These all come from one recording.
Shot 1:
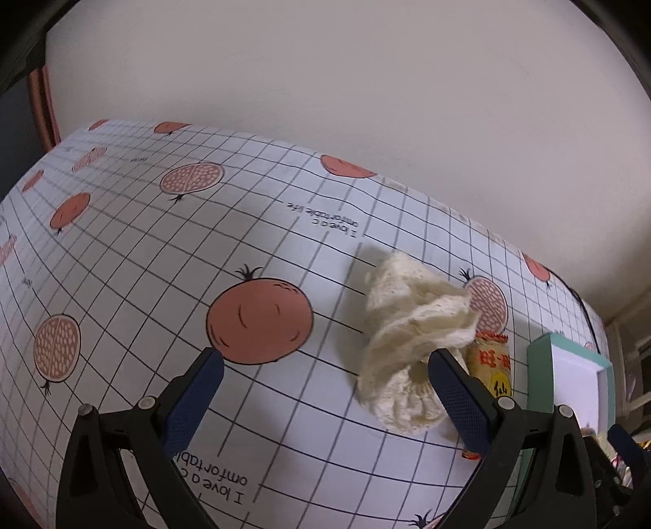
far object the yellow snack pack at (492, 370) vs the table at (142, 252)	The table
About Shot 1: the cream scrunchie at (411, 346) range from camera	12.4 cm
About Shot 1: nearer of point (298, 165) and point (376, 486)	Point (376, 486)
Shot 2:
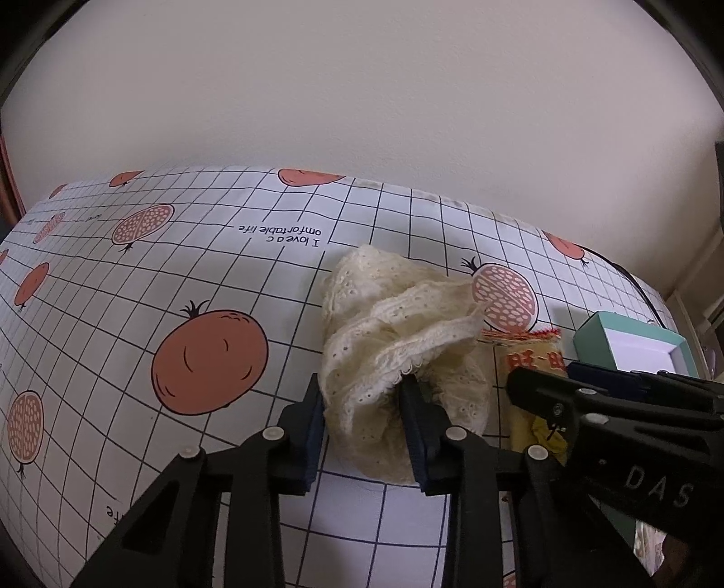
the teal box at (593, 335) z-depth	14.3 cm
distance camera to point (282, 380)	12.9 cm
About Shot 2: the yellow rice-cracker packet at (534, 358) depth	12.3 cm
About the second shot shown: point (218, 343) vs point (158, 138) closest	Point (218, 343)
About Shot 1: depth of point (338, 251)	19.8 cm
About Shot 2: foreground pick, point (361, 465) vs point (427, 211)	Point (361, 465)
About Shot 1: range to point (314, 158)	26.6 cm
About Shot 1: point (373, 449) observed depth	12.2 cm
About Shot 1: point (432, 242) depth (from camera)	22.7 cm
